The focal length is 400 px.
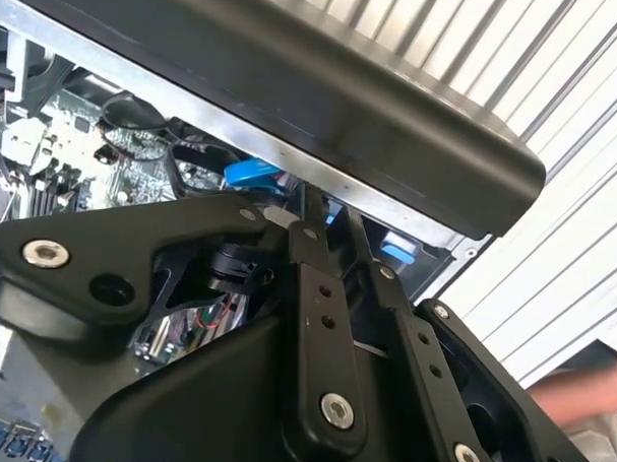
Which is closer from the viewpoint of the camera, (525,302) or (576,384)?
(525,302)

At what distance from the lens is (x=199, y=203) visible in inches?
4.22

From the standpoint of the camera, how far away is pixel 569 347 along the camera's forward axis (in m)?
0.43

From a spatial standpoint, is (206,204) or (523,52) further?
(523,52)

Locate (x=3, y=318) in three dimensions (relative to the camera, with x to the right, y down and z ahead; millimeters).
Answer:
(-50, 14, 65)

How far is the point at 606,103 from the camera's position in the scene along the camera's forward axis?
11.13 inches

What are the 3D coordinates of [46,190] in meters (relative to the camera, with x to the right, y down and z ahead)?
(-0.225, -0.035, 0.345)

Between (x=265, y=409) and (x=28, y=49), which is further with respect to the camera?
(x=28, y=49)

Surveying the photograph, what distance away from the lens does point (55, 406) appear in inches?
2.47

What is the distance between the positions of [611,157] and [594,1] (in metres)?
0.12

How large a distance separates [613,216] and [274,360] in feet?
1.20

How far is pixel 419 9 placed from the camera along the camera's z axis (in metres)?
0.26

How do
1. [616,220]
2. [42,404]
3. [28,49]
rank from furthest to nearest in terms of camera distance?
[616,220] > [28,49] > [42,404]

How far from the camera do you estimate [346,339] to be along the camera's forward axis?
3.28 inches

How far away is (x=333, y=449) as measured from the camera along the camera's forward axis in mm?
61

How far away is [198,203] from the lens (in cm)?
10.7

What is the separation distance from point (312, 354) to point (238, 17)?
0.11 m

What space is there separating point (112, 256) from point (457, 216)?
130mm

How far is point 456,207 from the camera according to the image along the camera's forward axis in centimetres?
16.0

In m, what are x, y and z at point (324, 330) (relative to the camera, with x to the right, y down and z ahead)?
(0.003, 0.020, 0.083)

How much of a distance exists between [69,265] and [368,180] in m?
0.11

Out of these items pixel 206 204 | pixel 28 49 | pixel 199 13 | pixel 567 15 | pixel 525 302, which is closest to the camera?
pixel 206 204

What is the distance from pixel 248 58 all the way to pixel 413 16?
17.5 centimetres
